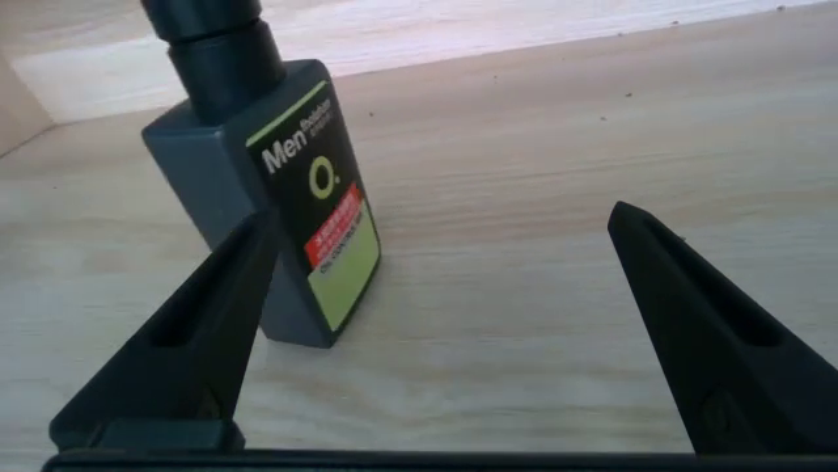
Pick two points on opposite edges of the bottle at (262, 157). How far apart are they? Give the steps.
Actual size ≈ 6.6 cm
Edges: (184, 205), (339, 110)
Apparent size = √((339 − 184)² + (205 − 110)²) = 182 px
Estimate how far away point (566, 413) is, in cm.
13.2
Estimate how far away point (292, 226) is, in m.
0.148
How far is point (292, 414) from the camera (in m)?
0.151
